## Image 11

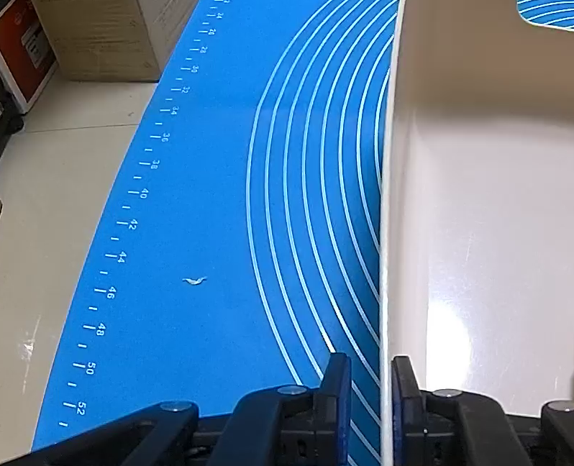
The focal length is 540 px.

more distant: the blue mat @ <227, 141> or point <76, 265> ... point <76, 265>
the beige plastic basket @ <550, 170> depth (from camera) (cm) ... 27.0
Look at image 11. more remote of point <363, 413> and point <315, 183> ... point <315, 183>
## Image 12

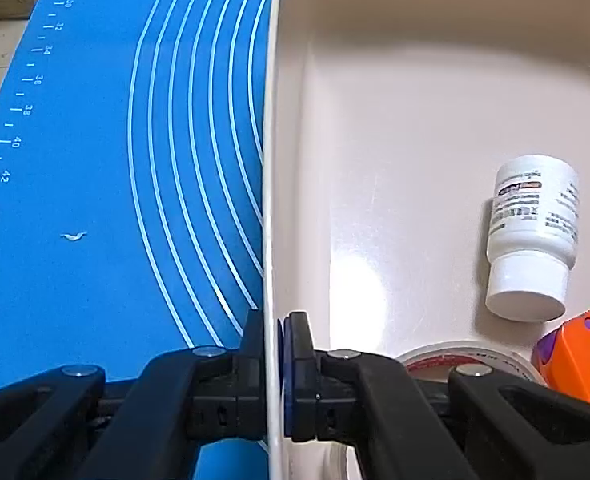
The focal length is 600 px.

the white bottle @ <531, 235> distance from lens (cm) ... 21.6
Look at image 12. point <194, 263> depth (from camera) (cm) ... 24.8
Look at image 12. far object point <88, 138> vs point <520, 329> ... point <88, 138>
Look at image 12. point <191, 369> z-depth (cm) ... 10.1
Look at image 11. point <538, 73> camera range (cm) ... 26.9
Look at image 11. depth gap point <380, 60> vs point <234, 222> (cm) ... 5.6
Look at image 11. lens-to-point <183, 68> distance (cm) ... 34.2
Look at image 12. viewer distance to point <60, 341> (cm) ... 23.0
